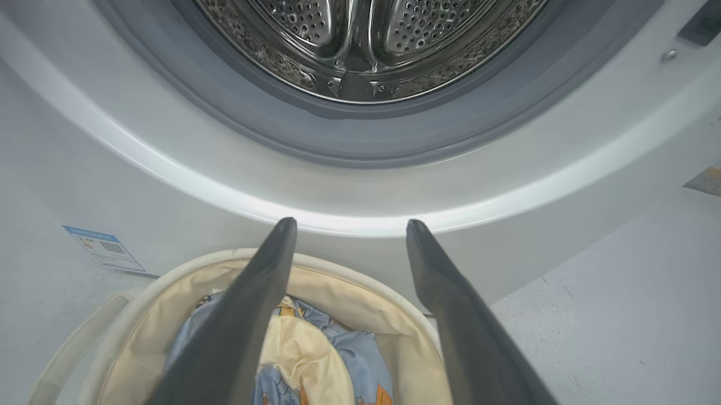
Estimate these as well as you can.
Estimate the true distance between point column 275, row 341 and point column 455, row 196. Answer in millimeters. 221 mm
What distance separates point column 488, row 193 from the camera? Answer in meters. 0.263 m
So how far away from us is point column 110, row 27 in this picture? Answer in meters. 0.161 m
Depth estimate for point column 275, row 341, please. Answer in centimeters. 26.1 cm
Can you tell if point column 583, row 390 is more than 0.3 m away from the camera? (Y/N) Y
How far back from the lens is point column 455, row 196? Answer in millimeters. 271 mm
